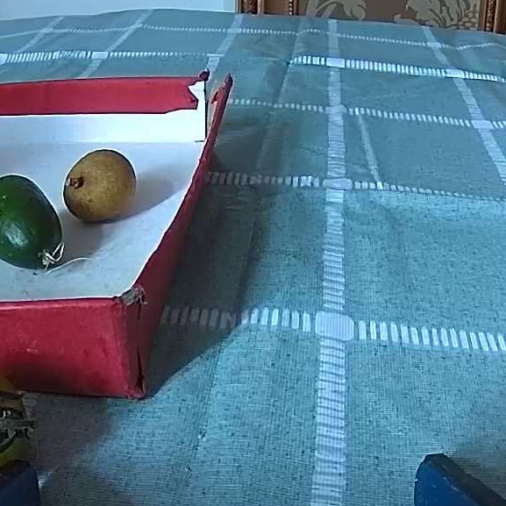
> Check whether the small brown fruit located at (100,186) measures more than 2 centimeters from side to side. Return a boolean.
True
